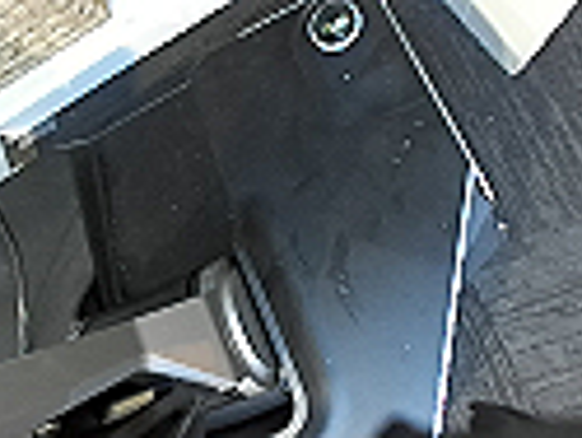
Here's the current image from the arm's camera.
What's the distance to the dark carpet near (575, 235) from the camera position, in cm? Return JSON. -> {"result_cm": 61.8}
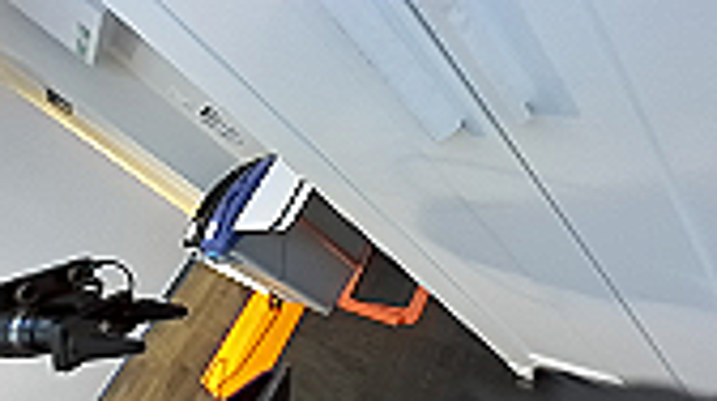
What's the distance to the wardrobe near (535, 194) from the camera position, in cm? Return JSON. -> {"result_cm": 41.0}
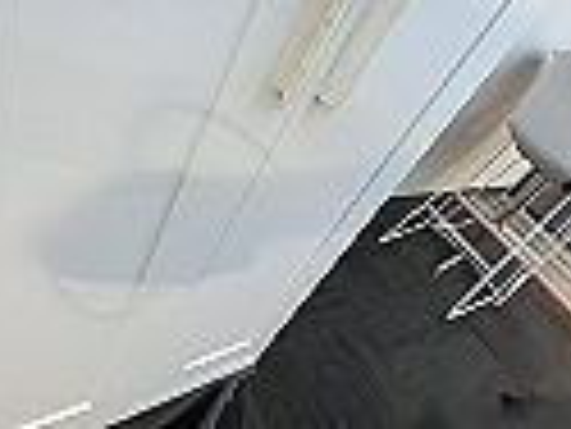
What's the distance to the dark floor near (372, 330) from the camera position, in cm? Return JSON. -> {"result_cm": 158.9}
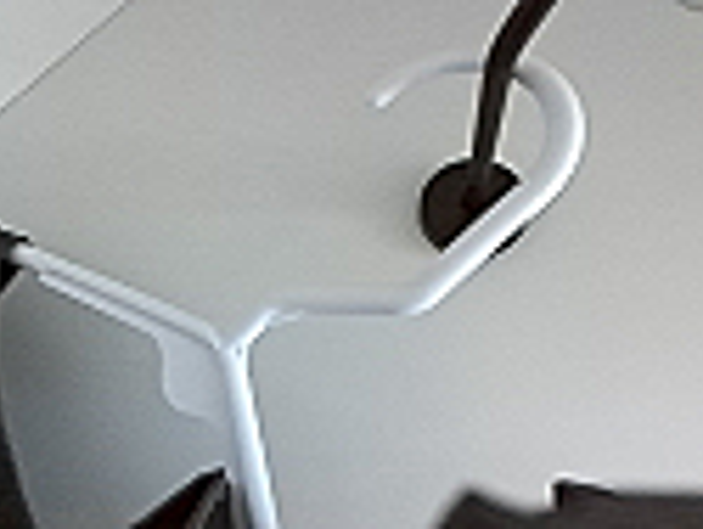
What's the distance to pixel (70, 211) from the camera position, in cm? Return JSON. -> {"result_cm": 26.5}
